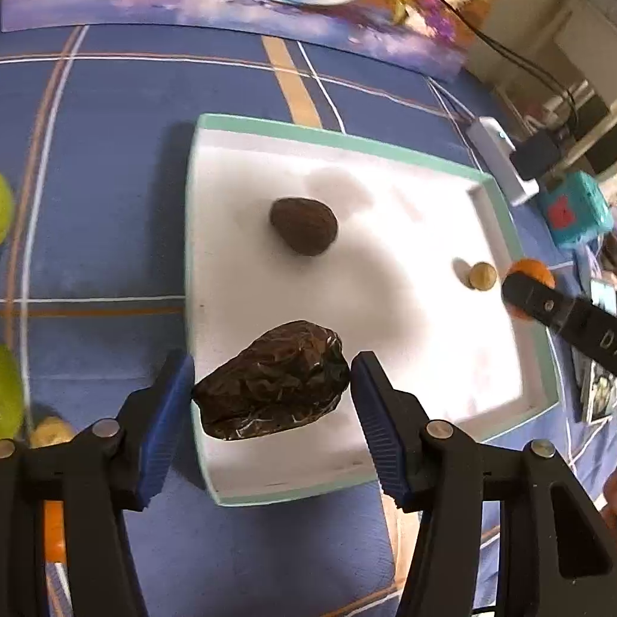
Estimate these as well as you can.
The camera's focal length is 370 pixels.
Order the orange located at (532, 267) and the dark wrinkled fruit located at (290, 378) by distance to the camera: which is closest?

The closer one is the dark wrinkled fruit.

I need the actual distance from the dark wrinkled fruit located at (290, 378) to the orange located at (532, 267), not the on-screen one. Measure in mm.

Looks like 157 millimetres.

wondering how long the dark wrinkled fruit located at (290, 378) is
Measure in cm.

Estimated 4.7 centimetres.

